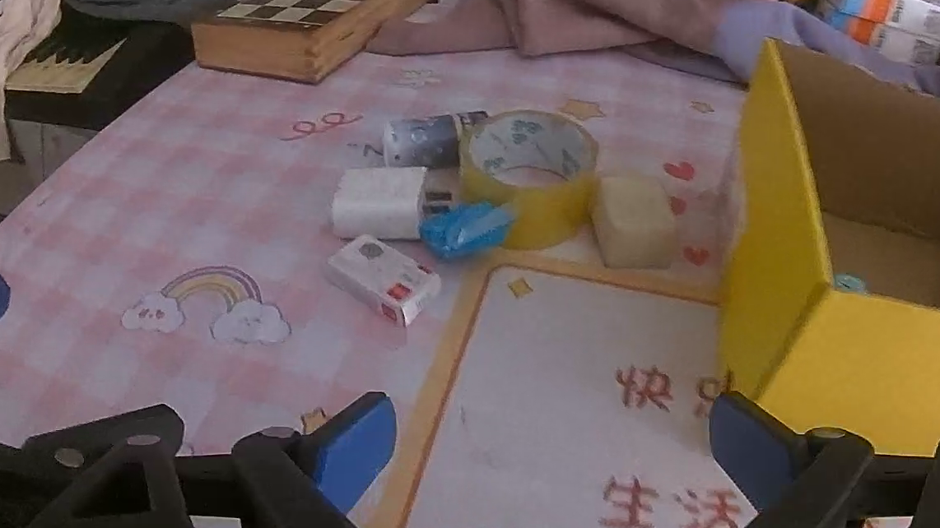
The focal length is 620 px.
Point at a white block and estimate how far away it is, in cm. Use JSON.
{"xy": [379, 202], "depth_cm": 34.0}
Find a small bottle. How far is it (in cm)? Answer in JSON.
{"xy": [422, 141], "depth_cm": 39.0}
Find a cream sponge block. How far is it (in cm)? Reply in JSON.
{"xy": [636, 223], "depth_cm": 34.5}
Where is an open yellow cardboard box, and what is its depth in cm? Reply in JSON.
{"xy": [924, 358], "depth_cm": 19.8}
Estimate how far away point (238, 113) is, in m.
0.45
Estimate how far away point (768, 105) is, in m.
0.31
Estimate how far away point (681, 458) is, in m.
0.27
